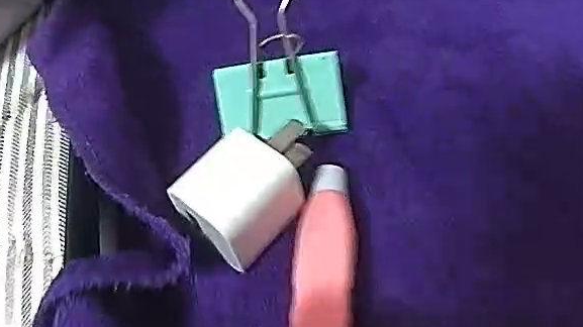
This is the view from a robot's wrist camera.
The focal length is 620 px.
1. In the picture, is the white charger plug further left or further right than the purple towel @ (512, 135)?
left
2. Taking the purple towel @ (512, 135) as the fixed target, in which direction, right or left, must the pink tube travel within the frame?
right
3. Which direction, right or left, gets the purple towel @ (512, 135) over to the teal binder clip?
left
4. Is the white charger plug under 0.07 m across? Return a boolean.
true
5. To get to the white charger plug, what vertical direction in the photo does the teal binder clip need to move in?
down
